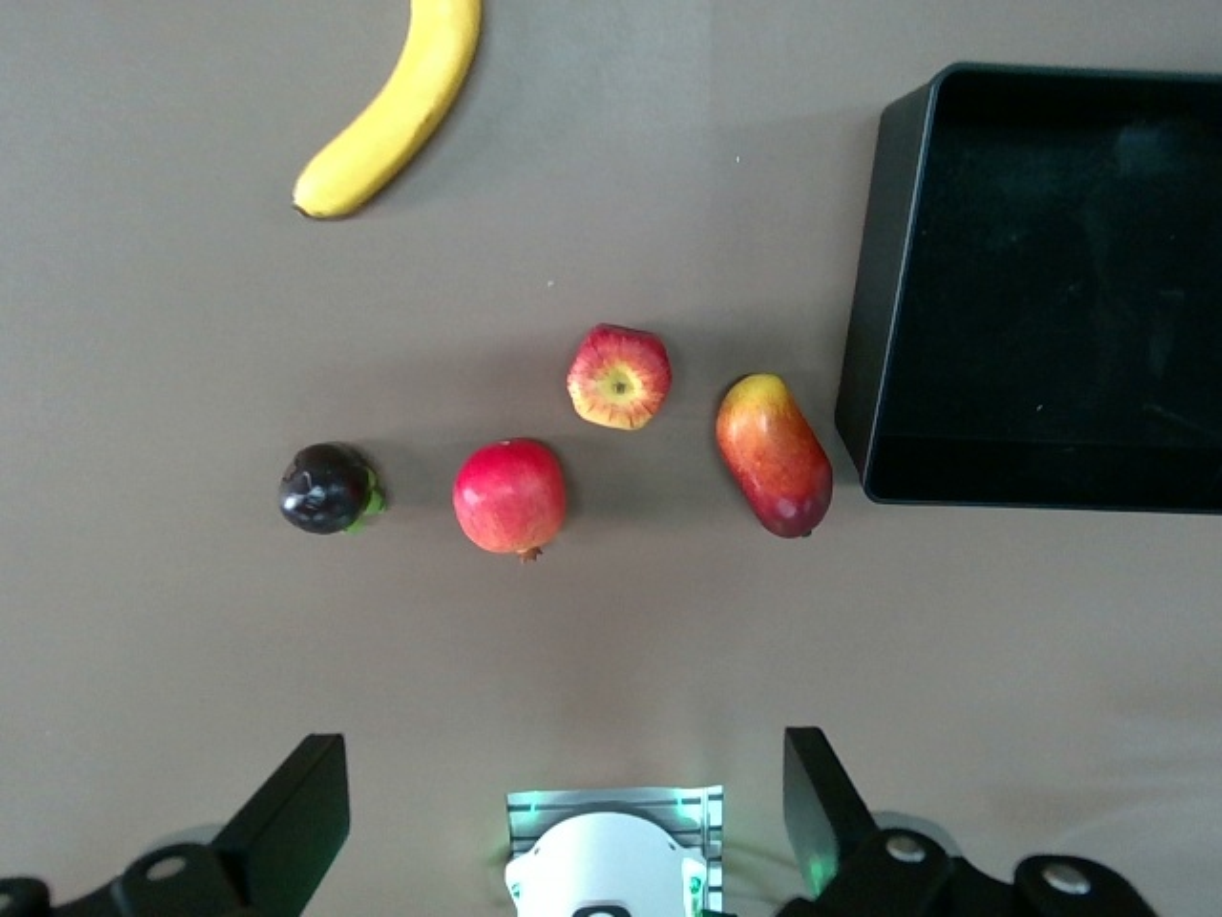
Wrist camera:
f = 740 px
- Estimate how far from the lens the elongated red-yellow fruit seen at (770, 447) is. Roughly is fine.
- The depth is 0.49 m.
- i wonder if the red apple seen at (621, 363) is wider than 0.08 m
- No.
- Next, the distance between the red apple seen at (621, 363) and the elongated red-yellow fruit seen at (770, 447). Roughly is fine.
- approx 0.11 m
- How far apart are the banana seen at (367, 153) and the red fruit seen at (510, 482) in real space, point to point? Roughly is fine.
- roughly 0.22 m
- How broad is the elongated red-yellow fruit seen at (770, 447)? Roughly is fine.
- The elongated red-yellow fruit seen at (770, 447): about 0.06 m.
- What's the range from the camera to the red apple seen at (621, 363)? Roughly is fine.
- It's roughly 0.46 m from the lens.
